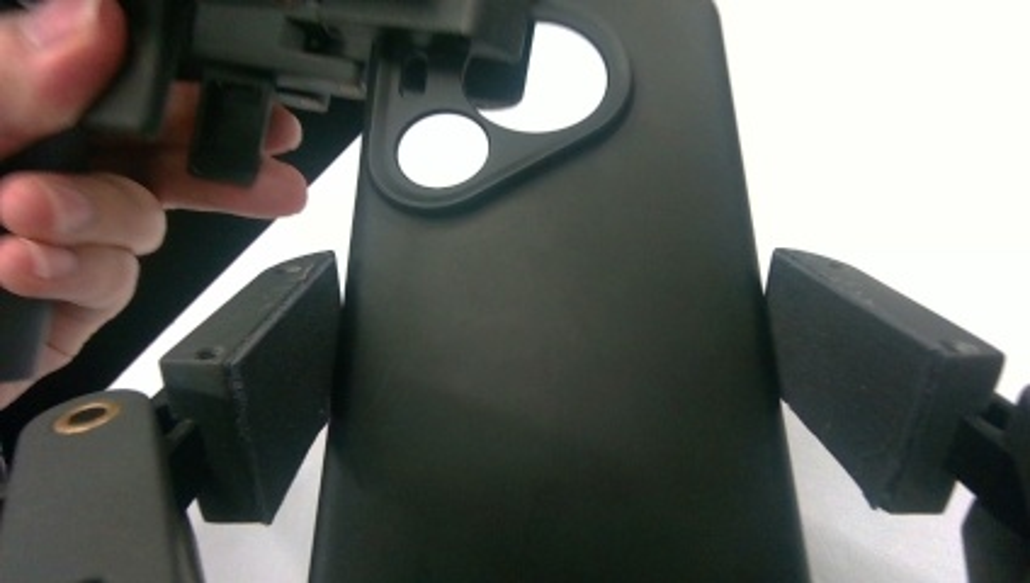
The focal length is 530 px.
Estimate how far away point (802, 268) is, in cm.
8.2
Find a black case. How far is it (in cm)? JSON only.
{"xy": [555, 450], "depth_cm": 7.8}
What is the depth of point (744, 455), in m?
0.078
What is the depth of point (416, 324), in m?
0.085
